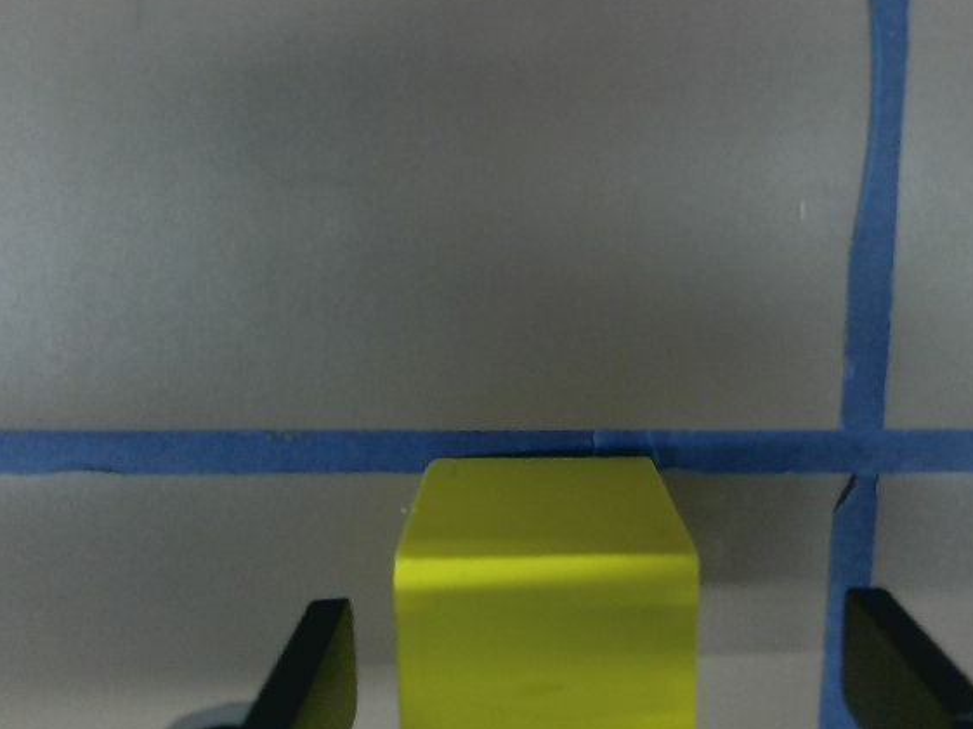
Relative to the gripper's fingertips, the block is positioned 0.009 meters left, 0.020 meters up and 0.027 meters back.
